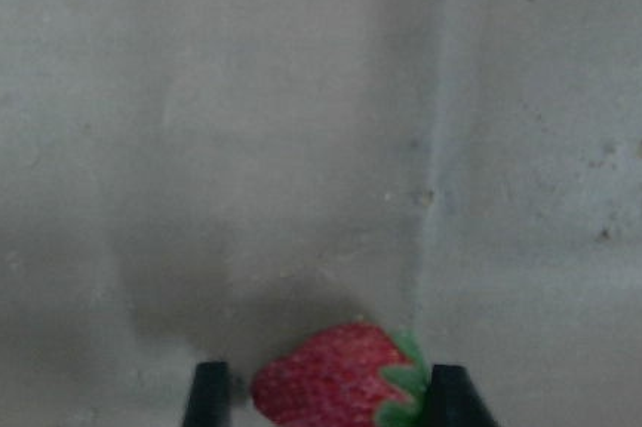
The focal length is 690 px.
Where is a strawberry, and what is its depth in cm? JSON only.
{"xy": [343, 396], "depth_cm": 14.4}
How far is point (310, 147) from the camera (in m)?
0.147
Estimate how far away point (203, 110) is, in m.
0.142
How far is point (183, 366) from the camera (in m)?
0.157
